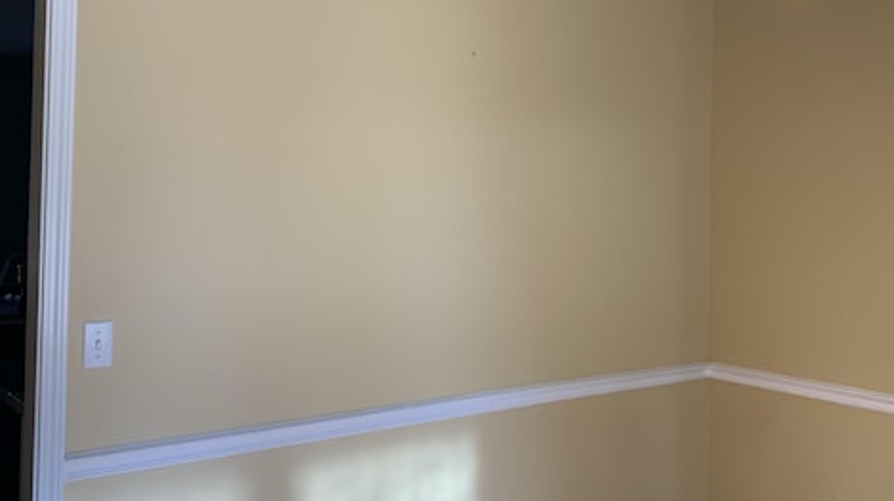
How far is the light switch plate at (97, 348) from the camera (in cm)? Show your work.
Edges: (98, 321), (98, 368)
Actual span ≈ 11.7 cm
Span in pixels = 368 - 321 = 47 px
Focal length ≈ 860 px
Distance = focal length · actual span / span in pixels = 860 · 11.7 / 47 = 214.1 cm
